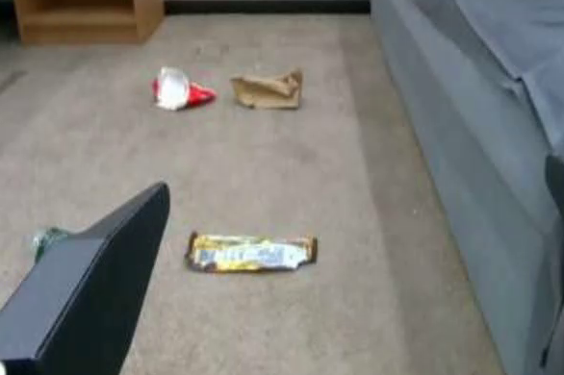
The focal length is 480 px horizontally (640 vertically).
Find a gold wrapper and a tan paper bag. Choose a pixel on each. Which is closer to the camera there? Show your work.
Gold wrapper: at (251, 253), depth ≈ 75.7 cm
Tan paper bag: at (269, 89), depth ≈ 119.8 cm
Depths: 75.7 < 119.8
Closer to the camera: gold wrapper
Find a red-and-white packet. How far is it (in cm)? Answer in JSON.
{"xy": [180, 91], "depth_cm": 119.4}
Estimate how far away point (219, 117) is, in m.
1.154
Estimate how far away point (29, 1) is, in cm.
155.4
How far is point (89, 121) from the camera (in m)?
1.124
